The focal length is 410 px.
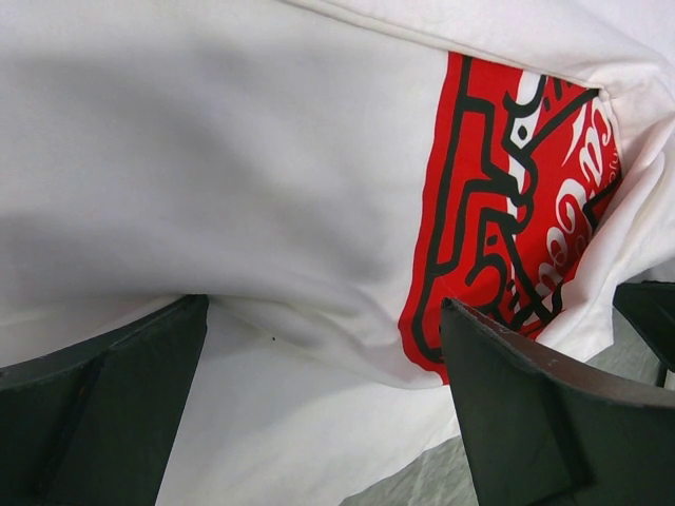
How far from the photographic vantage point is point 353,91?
0.164 metres

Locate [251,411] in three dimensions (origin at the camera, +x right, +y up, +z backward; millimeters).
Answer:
(-36, -67, -176)

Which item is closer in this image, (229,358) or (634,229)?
(229,358)

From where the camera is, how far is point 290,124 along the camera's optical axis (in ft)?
0.503

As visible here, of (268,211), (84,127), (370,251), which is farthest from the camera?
(370,251)

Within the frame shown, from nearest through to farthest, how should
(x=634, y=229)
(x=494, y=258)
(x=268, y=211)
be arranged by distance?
(x=268, y=211), (x=494, y=258), (x=634, y=229)

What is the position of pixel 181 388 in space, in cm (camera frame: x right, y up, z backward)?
(-4.9, -4.2, -13.0)

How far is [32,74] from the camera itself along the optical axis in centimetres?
10.9

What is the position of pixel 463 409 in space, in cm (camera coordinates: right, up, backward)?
(3.7, -4.5, -12.0)

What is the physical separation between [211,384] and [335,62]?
134mm

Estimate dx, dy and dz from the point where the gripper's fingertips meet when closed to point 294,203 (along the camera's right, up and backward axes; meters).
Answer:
(-0.010, 0.038, -0.013)

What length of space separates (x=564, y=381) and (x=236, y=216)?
11.5 cm

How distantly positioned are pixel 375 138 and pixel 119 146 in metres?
0.099

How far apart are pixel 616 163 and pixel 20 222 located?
0.351 m

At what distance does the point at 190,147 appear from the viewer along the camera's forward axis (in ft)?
0.446

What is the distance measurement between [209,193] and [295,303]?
5.9 cm

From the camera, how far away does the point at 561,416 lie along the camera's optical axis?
68mm

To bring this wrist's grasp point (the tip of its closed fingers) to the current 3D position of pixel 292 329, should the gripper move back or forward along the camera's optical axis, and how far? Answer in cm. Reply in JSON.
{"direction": "forward", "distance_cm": 2.8}

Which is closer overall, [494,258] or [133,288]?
[133,288]

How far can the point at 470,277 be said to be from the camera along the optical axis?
234mm

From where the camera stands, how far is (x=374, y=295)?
0.199 meters

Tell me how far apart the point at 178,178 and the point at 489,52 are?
0.157m

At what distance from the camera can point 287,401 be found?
186 mm

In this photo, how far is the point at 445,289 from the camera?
0.224 m

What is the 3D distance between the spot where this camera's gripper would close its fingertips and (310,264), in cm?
2.9

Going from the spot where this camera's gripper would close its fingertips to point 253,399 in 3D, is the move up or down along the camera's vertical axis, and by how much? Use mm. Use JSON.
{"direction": "down", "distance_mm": 43}

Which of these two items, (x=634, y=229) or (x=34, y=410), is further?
(x=634, y=229)
